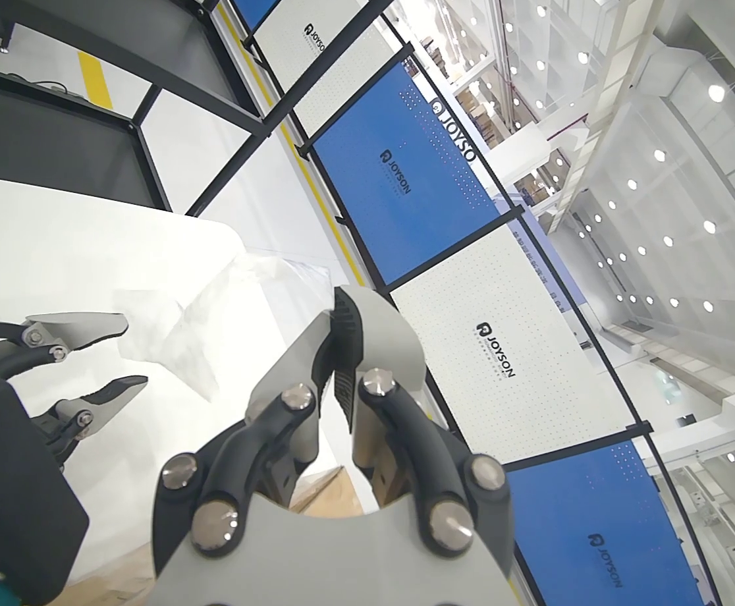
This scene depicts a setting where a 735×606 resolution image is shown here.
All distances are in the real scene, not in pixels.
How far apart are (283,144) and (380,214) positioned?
3.094ft

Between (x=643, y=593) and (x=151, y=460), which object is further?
(x=643, y=593)

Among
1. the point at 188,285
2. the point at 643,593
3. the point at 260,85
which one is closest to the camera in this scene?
the point at 188,285

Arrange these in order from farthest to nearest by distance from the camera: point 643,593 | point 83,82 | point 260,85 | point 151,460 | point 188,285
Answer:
point 260,85 > point 643,593 > point 83,82 > point 188,285 > point 151,460

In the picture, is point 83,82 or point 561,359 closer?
point 83,82

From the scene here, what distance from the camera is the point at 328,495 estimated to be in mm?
236

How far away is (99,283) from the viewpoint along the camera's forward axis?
33.1 cm

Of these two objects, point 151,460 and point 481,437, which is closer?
point 151,460

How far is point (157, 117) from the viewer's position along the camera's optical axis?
1.419 metres

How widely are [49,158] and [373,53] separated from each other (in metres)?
2.539

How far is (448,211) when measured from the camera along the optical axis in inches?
87.44

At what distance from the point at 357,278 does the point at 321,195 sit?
77.2 cm

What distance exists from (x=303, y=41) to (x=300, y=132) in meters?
0.806

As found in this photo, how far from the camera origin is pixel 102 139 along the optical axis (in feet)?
2.310

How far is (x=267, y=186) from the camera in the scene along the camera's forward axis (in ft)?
6.352

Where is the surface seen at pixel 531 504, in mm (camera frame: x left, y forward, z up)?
(-1008, 2061, -1265)

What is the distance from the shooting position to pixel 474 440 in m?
2.222

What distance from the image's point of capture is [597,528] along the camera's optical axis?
190.5 centimetres

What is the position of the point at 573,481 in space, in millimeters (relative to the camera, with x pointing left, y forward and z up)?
(-1208, 1961, -1061)

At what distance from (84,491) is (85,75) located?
175.7 cm

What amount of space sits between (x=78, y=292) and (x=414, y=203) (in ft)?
7.225

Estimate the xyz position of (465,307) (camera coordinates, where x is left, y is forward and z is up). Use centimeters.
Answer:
(-63.6, 220.7, -5.9)

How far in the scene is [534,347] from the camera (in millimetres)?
2048
